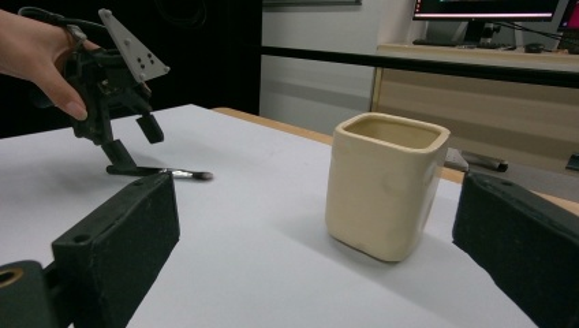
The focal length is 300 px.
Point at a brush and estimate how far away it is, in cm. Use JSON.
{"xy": [180, 175], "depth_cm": 38.3}
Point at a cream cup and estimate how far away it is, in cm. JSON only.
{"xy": [381, 185], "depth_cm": 22.3}
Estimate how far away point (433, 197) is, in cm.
25.9
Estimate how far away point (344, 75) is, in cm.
155.9
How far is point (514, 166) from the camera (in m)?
1.94
